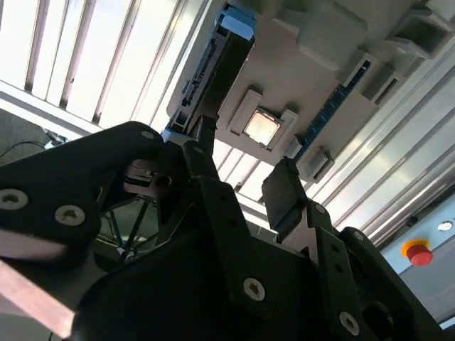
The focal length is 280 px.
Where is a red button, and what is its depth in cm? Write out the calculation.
Position in the image: (419, 255)
Endpoints: (411, 263), (427, 248)
Size in pixels = √((427 - 411)² + (263 - 248)²) = 22 px
Actual size ≈ 2.8 cm
Distance from the camera = focal length · actual size / size in pixels = 280 · 2.8 / 22 = 35.6 cm
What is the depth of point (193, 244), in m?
0.08
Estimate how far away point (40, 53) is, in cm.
30.3
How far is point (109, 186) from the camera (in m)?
0.09
